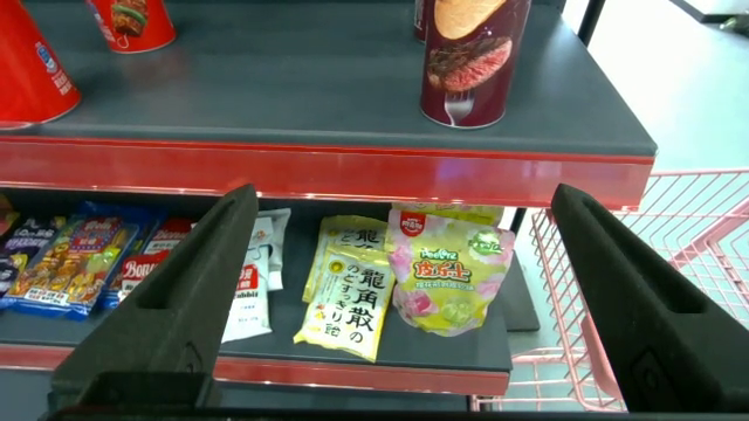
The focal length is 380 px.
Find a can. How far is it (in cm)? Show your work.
Location: (474, 27)
Endpoints: (425, 59), (513, 65)
Size in pixels = √((513 - 425)² + (65 - 59)²) = 88 px
Real size ≈ 5.8 cm
Depth = focal length × real size / size in pixels = 380 × 5.8 / 88 = 25.0 cm
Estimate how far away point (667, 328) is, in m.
0.075
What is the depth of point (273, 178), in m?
0.281
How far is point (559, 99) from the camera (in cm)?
30.3
